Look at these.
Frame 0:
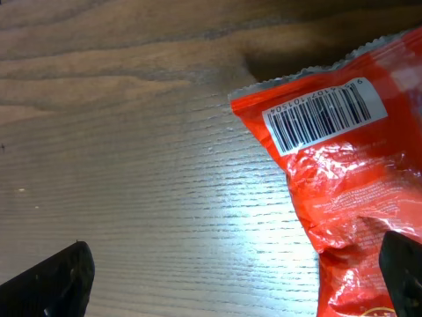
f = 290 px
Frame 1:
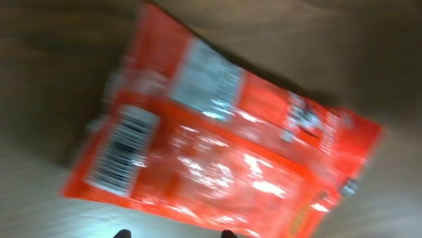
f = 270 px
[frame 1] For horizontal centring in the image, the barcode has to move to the right.
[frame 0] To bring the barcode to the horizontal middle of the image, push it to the left.
